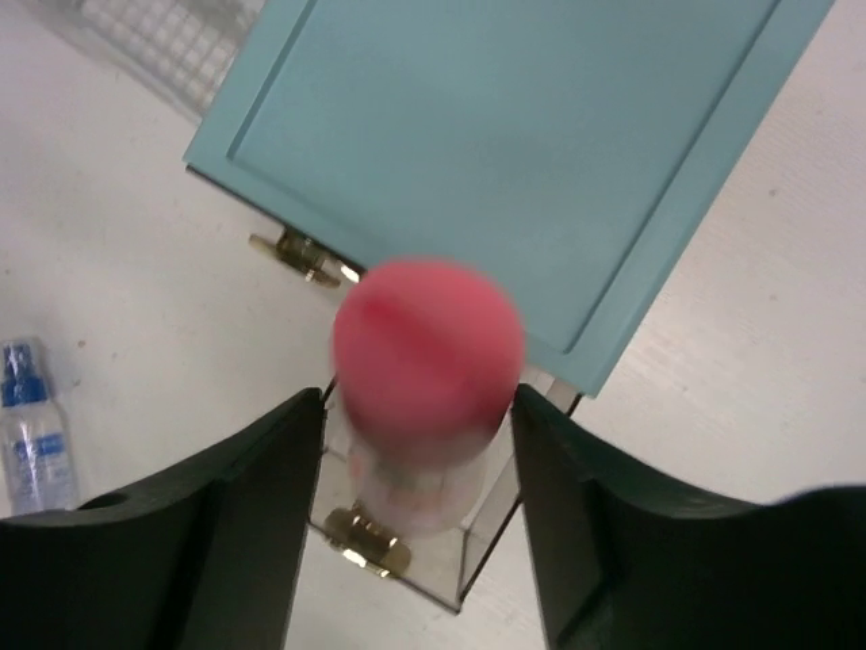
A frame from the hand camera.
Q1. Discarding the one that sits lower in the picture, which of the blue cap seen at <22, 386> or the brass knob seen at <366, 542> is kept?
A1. the blue cap

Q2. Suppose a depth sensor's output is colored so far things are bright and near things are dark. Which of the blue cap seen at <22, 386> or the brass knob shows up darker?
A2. the brass knob

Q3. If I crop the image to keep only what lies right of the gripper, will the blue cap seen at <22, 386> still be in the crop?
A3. no

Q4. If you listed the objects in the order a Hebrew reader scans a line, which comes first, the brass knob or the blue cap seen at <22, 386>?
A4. the brass knob

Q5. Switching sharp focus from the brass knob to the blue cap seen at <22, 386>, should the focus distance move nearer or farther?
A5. farther

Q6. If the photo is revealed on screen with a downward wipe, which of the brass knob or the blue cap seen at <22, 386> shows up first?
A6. the blue cap

